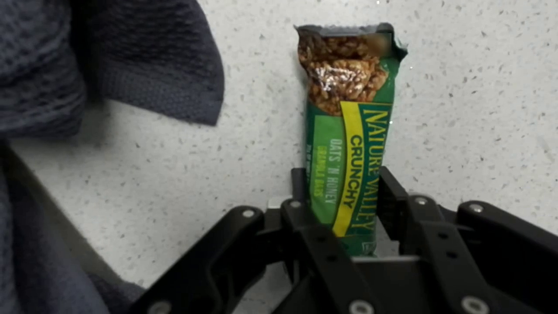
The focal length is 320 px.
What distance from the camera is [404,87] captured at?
0.167 metres

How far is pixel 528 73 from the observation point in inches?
6.55

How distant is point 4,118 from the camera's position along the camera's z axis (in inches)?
4.61

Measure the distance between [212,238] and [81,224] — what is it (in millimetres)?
118

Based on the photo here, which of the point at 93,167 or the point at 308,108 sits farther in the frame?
the point at 93,167

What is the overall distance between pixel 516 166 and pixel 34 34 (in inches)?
8.96

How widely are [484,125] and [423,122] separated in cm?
3.3

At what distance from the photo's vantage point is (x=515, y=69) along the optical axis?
16.6 centimetres

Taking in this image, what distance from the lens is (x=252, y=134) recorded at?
17.2 cm

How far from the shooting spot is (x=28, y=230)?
160 millimetres

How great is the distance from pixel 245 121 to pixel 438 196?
116mm

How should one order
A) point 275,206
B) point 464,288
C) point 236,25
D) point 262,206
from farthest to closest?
point 262,206 → point 236,25 → point 275,206 → point 464,288

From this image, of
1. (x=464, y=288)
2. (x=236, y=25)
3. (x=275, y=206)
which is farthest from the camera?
(x=236, y=25)

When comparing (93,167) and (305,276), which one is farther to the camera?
(93,167)

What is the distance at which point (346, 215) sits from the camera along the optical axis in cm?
15.4

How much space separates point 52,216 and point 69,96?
0.094 m

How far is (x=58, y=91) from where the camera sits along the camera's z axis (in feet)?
0.390

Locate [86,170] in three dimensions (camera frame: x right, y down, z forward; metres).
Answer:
(-0.106, 0.007, 0.175)

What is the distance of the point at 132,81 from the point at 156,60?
0.055 feet

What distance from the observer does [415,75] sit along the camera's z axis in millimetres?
166

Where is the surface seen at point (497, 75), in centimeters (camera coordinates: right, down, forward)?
(11.3, -4.3, 16.6)

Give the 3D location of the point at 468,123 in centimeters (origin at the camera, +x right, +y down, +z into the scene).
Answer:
(10.1, -1.8, 17.2)

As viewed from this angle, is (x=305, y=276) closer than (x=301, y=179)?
Yes
